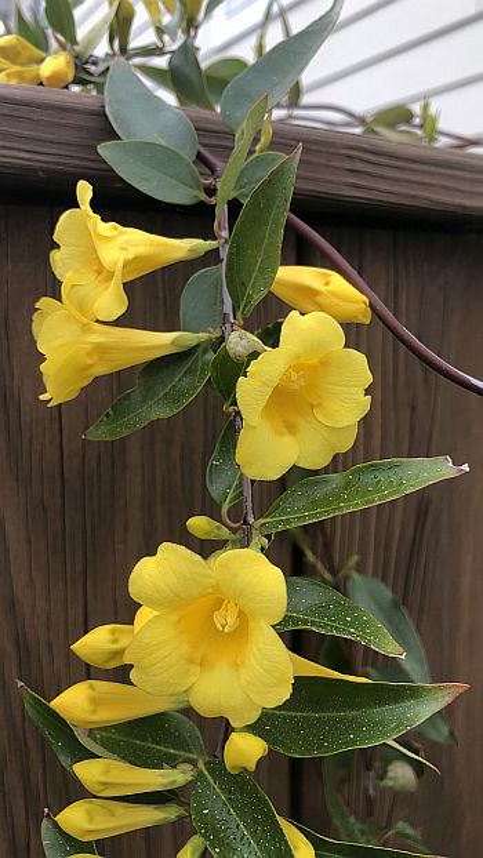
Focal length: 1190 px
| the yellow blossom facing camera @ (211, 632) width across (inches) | 1.3 |
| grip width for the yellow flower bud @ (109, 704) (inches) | 0.3 |
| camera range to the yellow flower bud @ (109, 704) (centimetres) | 22.1 |
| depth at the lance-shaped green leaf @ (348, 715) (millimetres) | 216 |
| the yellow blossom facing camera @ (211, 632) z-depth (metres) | 0.204 |
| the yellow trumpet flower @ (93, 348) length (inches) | 1.3 |
